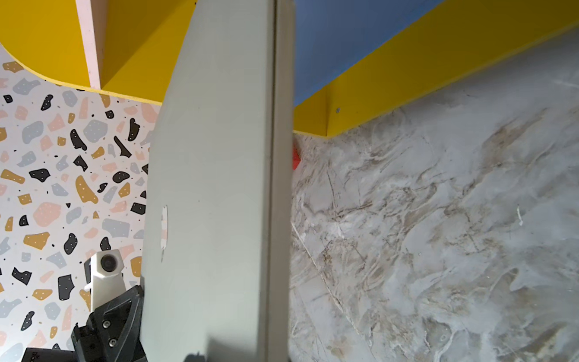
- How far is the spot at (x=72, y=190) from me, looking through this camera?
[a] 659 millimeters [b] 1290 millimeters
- a
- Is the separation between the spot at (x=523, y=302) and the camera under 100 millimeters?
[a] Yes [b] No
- b
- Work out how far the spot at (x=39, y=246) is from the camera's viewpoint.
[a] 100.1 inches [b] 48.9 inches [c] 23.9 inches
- c
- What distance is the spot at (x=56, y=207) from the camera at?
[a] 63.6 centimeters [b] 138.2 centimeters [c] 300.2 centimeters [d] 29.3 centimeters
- a
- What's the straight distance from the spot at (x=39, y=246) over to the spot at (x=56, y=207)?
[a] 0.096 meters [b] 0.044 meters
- a
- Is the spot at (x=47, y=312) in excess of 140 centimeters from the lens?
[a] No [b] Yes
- a
